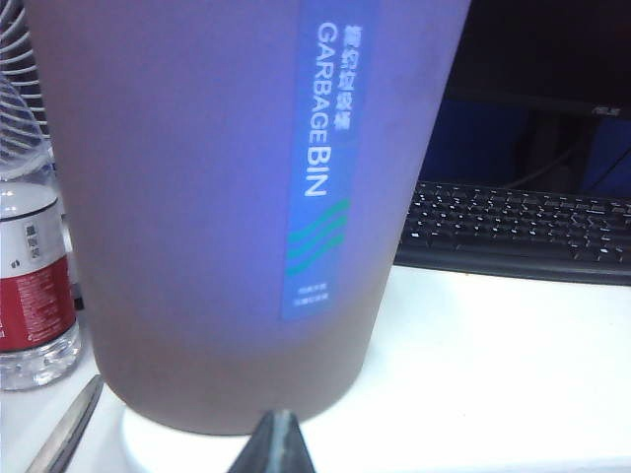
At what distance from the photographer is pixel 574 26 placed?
43.4cm

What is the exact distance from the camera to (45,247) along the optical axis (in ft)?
0.868

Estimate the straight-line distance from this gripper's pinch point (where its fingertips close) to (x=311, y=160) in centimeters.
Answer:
9.0

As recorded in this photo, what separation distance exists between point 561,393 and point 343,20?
0.859 feet

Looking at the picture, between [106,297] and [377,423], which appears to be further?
[377,423]

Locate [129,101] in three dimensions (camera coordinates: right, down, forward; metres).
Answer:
(-0.062, -0.044, 0.143)

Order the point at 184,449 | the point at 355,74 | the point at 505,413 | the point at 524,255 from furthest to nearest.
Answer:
the point at 524,255
the point at 505,413
the point at 184,449
the point at 355,74

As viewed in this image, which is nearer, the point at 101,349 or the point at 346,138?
the point at 346,138

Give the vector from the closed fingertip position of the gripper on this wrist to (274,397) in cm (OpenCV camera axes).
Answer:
(-1.4, 3.7, 11.5)

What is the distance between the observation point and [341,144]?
158mm

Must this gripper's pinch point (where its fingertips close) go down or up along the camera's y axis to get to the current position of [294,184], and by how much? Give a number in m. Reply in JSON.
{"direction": "up", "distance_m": 0.057}

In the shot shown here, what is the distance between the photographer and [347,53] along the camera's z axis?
0.463 feet

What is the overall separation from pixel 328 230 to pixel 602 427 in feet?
0.698

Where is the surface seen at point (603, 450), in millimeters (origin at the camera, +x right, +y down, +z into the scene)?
(153, 117, 245)

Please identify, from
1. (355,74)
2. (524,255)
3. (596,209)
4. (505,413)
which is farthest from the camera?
(596,209)

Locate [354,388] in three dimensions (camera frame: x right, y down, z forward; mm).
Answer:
(18, 89, 263)

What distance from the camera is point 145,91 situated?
0.460 ft

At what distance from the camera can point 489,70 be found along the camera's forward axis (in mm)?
449

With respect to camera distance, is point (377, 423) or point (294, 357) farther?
point (377, 423)

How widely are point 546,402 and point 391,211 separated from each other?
0.556ft

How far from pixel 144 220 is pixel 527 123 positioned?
1.677 feet

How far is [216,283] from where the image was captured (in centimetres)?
17.3

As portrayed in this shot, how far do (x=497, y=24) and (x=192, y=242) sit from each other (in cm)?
39.8

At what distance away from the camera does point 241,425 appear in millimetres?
212

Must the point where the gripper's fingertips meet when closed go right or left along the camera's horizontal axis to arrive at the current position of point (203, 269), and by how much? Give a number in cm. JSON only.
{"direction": "left", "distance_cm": 3.7}

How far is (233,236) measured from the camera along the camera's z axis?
0.164m

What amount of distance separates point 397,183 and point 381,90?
0.048 m
